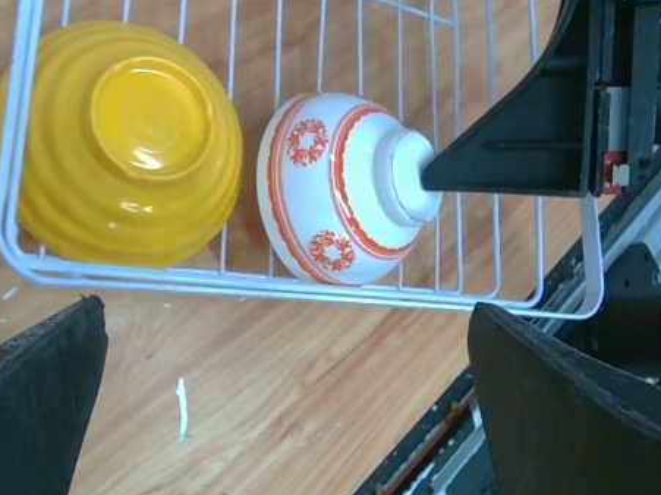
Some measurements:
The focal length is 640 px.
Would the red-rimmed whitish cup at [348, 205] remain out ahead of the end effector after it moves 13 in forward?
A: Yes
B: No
B: No
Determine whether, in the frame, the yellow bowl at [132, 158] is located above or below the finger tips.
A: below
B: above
B: above
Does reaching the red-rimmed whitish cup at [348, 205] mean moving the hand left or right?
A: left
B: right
B: right
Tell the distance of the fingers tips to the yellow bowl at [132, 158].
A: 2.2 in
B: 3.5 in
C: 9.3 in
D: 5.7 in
D: 5.7 in
